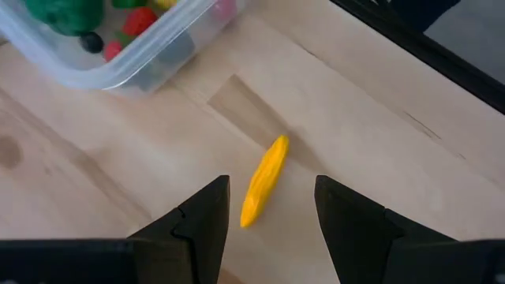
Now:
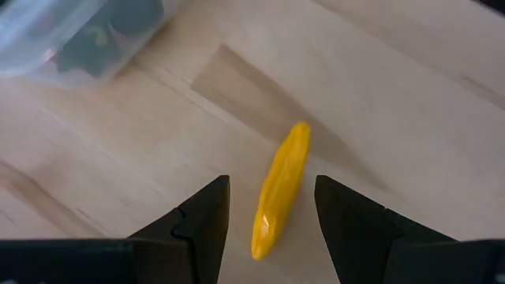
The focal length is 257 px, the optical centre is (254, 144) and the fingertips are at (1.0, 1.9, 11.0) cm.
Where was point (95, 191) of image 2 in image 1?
[135, 172]
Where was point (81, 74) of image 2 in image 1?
[135, 89]
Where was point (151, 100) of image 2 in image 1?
[179, 110]
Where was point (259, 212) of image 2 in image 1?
[247, 195]
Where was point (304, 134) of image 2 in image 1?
[284, 143]
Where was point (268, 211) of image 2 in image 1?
[253, 195]
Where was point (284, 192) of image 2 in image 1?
[266, 182]
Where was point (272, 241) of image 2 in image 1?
[255, 214]
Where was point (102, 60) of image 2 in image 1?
[151, 81]
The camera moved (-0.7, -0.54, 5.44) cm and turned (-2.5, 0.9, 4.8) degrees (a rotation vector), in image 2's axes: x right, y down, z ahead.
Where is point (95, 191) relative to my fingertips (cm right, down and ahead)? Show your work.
Match in image 1: (135, 172)
Lens distortion: small
Without the rotation = (135, 172) rotated by (2.5, -0.9, -4.8) degrees = (133, 171)
Disparity in x = 133 - 95 = 38 px
Pixels from centre = 133 - 254 = -121 px
Depth = (focal length * move right - pixels from centre * move ahead) / disparity = (257 * (-0.7) - (-121) * 5.44) / 38 = (-179.9 - (-658.24)) / 38 = 478.34 / 38 = 12.6 cm
Right of the camera = (x - centre x) * depth / focal length = (95 - 254) * 12.6 / 257 = -7.8 cm
Down from the camera = (y - centre y) * depth / focal length = (191 - 144) * 12.6 / 257 = 2.3 cm
Offset = (right, down, depth) - fingertips = (-7.8, 2.3, 12.6) - (1.0, 1.9, 11.0) = (-8.8, 0.4, 1.6) cm
Between the fingers? no
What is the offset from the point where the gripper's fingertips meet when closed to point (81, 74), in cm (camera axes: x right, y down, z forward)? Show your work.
Match in image 1: (135, 89)
Lens distortion: small
Without the rotation = (135, 89) rotated by (2.5, -0.9, -4.8) degrees = (124, 87)
Disparity in x = 124 - 81 = 43 px
Pixels from centre = 124 - 254 = -130 px
Depth = (focal length * move right - pixels from centre * move ahead) / disparity = (257 * (-0.7) - (-130) * 5.44) / 43 = (-179.9 - (-707.2)) / 43 = 527.3 / 43 = 12.3 cm
Right of the camera = (x - centre x) * depth / focal length = (81 - 254) * 12.3 / 257 = -8.3 cm
Down from the camera = (y - centre y) * depth / focal length = (74 - 144) * 12.3 / 257 = -3.4 cm
Offset = (right, down, depth) - fingertips = (-8.3, -3.4, 12.3) - (1.0, 1.9, 11.0) = (-9.3, -5.3, 1.3) cm
Between the fingers? no
